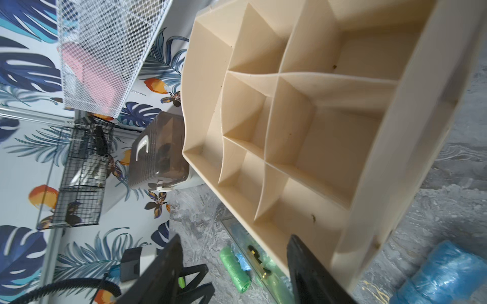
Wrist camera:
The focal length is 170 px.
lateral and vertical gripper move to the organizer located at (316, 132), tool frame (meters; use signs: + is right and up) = (0.058, 0.042)
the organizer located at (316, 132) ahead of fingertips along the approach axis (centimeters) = 5.5
